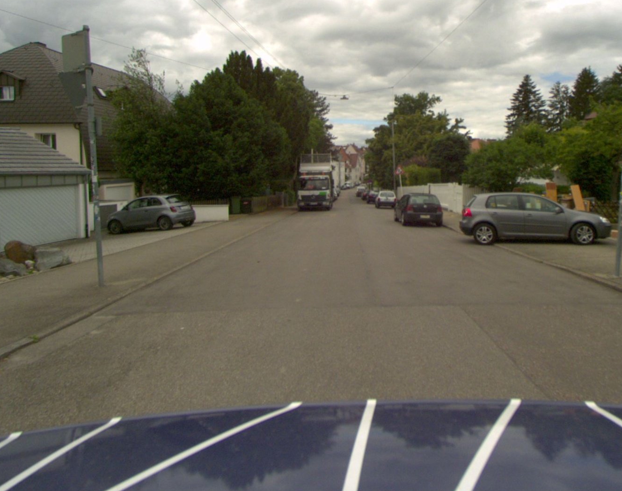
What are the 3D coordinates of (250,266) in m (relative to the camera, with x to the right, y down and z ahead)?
(-1.24, 0.42, 9.80)

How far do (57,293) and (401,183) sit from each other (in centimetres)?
4460

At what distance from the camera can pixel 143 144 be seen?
2456 cm

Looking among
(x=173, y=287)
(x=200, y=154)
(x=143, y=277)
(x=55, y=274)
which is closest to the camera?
(x=173, y=287)

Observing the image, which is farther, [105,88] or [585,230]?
[105,88]

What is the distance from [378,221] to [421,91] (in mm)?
45603

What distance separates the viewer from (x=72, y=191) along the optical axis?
17775 mm

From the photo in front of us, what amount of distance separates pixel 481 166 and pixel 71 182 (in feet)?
56.3

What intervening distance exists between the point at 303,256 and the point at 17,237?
428 inches

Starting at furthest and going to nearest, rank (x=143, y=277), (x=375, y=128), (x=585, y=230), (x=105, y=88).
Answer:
(x=375, y=128)
(x=105, y=88)
(x=585, y=230)
(x=143, y=277)

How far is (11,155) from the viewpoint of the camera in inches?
667

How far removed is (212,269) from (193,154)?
52.9ft

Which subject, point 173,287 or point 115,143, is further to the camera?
point 115,143

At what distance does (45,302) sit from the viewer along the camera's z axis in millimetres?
7333

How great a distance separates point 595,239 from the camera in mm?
10513

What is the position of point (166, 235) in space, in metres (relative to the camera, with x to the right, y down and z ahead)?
(-5.29, -0.48, 17.24)

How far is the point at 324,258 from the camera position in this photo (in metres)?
10.4

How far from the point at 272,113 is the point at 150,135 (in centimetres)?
702

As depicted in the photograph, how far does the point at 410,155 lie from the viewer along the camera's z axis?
5048cm

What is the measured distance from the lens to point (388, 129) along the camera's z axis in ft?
176

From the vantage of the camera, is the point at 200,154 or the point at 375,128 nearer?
the point at 200,154

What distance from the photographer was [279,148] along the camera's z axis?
83.6 feet

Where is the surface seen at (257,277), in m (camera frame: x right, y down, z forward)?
(-0.94, 0.58, 8.61)
